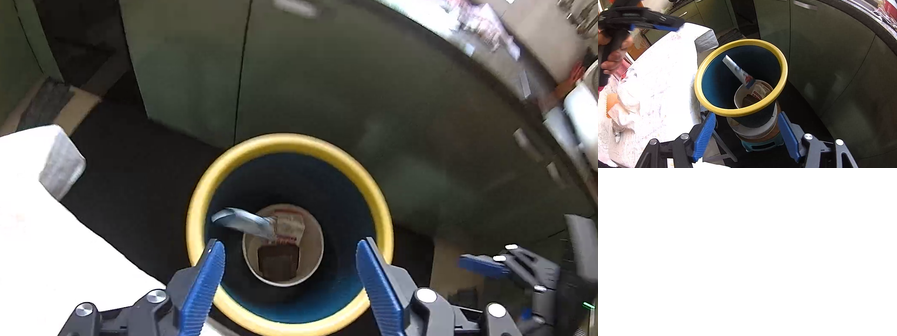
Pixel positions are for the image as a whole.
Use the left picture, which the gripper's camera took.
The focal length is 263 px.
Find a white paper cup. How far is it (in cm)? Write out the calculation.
Pixel: (311, 265)
Opposite edges: (260, 280), (307, 211)
Size in pixels = sqrt((307 - 260)**2 + (280 - 211)**2) = 83 px
True size ~ 14.2 cm
Distance from the camera = focal length * true size / size in pixels = 263 * 14.2 / 83 = 45.0 cm
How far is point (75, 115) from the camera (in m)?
0.94
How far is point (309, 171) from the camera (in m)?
0.36
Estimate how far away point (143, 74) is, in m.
0.73
